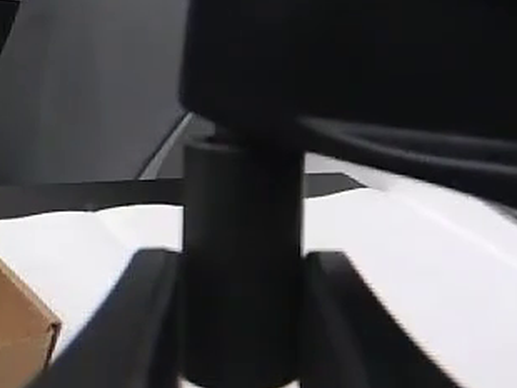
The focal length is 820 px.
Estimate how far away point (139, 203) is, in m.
0.699
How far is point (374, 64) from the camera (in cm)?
9.5
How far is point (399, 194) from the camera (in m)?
0.907
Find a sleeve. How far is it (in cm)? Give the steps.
Position in the image: (244, 257)
Edges: (181, 263), (300, 266)
Size in the image = √((300 - 181)² + (266 - 263)²) = 119 px
Actual size ≈ 1.6 cm
Distance = focal length × actual size / size in the image = 820 × 1.6 / 119 = 11.0 cm
